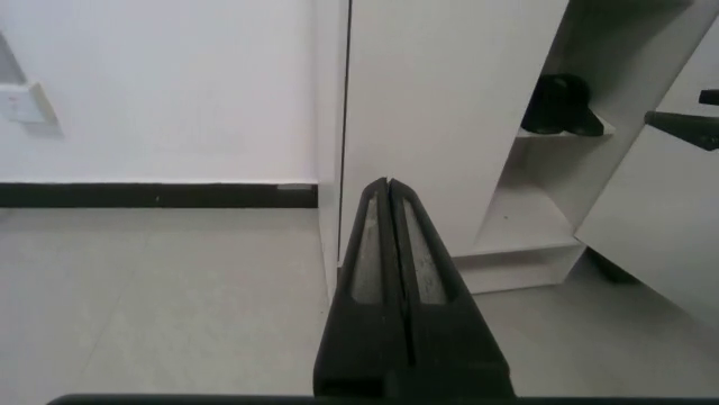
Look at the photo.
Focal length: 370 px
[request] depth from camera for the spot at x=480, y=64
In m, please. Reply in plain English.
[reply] In camera coordinates, the spot at x=480, y=64 has a depth of 0.346 m.
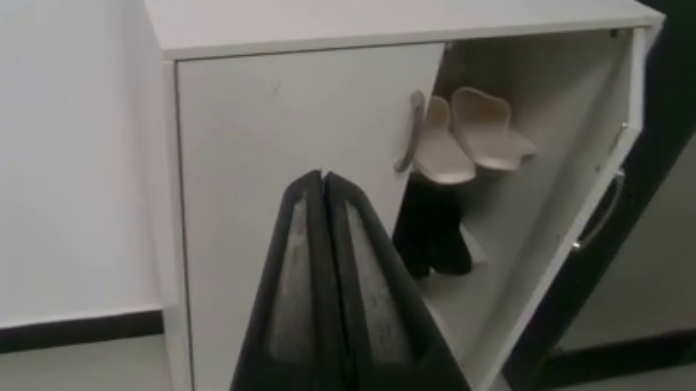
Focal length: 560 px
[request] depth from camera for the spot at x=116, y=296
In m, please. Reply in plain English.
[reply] In camera coordinates, the spot at x=116, y=296 has a depth of 0.847 m.
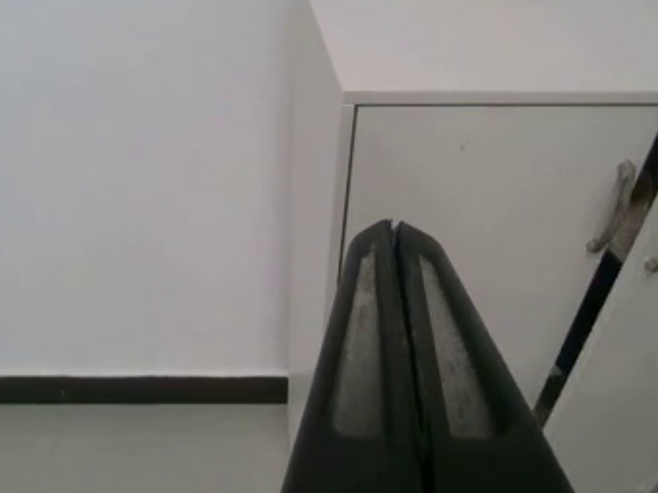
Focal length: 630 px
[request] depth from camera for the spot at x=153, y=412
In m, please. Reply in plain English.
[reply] In camera coordinates, the spot at x=153, y=412 has a depth of 0.882 m.
